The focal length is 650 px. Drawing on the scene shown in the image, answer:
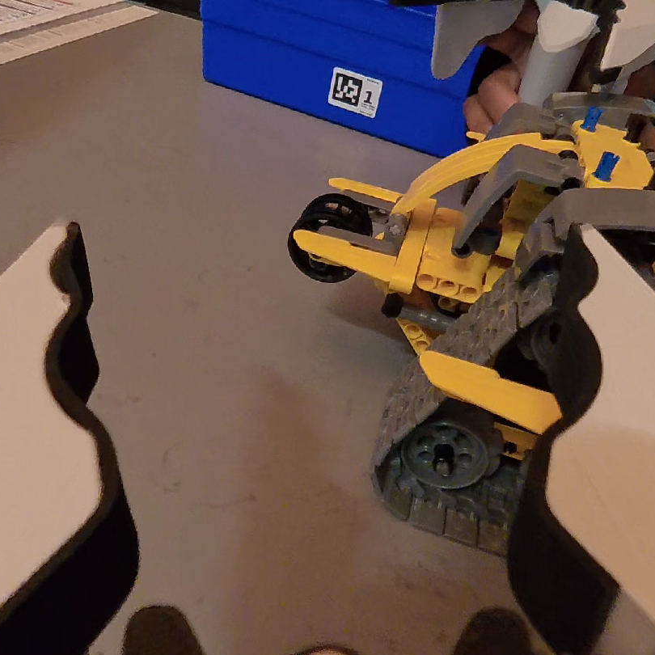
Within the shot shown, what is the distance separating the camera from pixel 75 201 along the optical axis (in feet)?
1.169

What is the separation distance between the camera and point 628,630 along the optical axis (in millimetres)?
65

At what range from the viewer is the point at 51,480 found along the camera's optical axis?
7.6 centimetres

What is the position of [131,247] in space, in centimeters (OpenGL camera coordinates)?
(-9.9, 4.3, -33.3)

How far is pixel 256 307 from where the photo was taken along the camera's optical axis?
1.038 ft

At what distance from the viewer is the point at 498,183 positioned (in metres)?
0.193

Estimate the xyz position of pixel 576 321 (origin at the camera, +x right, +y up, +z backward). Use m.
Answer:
(0.040, 0.002, -0.102)

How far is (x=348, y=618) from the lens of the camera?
0.207 meters

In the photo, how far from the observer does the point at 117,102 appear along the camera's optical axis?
470 millimetres

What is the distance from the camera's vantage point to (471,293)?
22.5cm

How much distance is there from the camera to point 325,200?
253 mm
